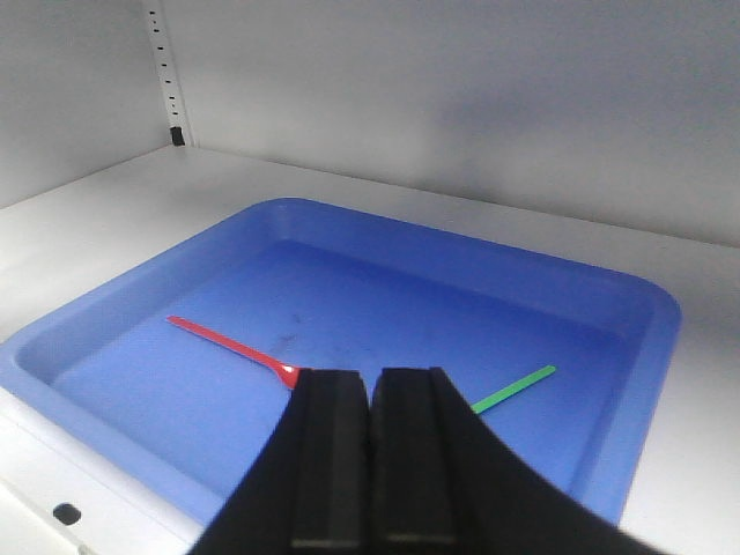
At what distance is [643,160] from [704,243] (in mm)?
78

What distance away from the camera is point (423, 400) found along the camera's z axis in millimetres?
106

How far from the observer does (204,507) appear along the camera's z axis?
8.98 inches

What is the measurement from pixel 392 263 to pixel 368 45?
23.0 cm

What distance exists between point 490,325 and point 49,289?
332 millimetres

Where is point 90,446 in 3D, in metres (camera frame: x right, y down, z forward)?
(-0.124, 0.085, 0.262)

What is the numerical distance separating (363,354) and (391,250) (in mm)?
110

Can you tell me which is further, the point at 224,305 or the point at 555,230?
the point at 555,230

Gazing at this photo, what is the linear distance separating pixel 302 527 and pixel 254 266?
38.3cm

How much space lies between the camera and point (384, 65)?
0.542 m

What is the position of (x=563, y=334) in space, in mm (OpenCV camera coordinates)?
(119, 47, 351)

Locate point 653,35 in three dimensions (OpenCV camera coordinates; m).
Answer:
(0.204, -0.159, 0.414)

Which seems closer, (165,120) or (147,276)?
(147,276)

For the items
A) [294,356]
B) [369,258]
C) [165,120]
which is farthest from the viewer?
[165,120]

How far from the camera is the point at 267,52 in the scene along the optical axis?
1.999 feet

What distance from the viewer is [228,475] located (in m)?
0.273

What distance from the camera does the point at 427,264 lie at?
418mm

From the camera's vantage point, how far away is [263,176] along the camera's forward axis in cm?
63.1

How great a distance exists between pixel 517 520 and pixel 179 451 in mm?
254

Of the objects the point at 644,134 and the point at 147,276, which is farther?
the point at 644,134

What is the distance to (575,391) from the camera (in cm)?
30.9

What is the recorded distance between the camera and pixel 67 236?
0.528m

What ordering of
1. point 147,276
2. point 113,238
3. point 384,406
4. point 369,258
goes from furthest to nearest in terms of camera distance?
point 113,238 > point 369,258 > point 147,276 > point 384,406
